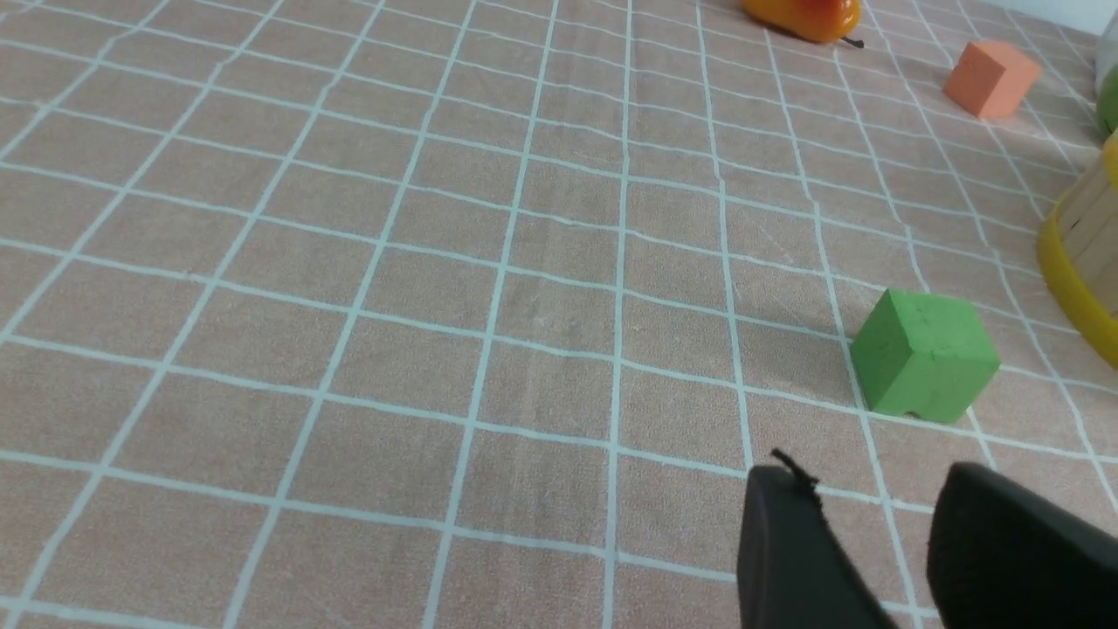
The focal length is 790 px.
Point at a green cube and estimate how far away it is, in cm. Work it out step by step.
Location: (924, 366)
Opposite edges: (850, 345), (998, 368)
Apparent span = sqrt((998 - 850)^2 + (368 - 345)^2) = 150 px
Actual span ≈ 5.1 cm
Depth = focal length * actual span / apparent span = 790 * 5.1 / 150 = 26.9 cm
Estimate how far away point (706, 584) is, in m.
0.222
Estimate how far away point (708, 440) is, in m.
0.259
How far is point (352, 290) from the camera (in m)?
0.275
